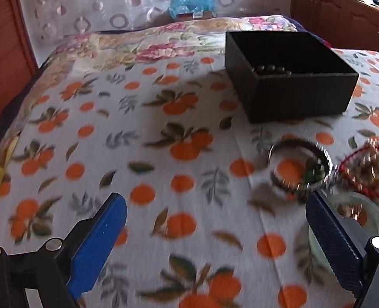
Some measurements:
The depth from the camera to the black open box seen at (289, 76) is twenty centimetres.
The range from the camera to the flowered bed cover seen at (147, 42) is one hundred thirteen centimetres.
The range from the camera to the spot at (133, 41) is one hundred fifteen centimetres.
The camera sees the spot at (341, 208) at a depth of seventeen centimetres.
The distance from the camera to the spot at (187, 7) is one hundred sixty-nine centimetres.
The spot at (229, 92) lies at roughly twenty-eight centimetres from the camera.
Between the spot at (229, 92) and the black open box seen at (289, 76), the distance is nine centimetres.
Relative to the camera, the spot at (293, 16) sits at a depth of one hundred eighty-five centimetres.
